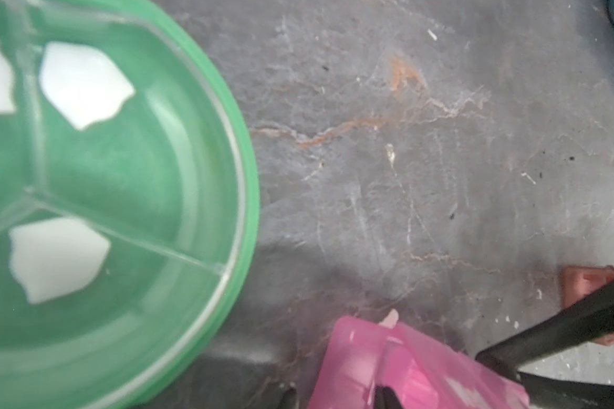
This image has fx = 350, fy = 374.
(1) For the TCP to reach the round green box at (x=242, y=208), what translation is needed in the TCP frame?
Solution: 0.8 in left, 2.1 in up and 0.1 in forward
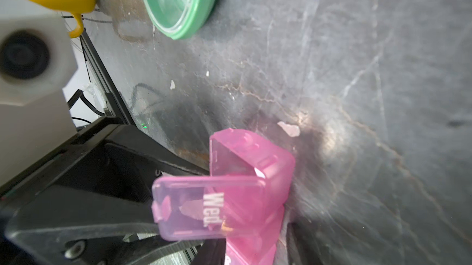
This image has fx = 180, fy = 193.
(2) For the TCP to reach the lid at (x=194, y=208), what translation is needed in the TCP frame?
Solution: 1.0 in left, 1.0 in up and 0.4 in back
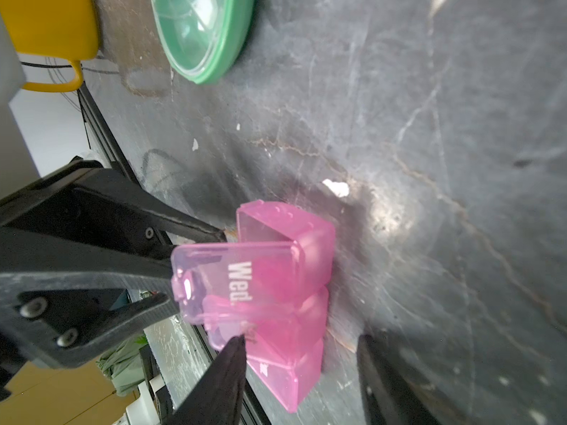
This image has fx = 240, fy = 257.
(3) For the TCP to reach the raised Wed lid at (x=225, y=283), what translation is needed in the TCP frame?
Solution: 1.1 in left, 1.2 in up and 0.0 in forward
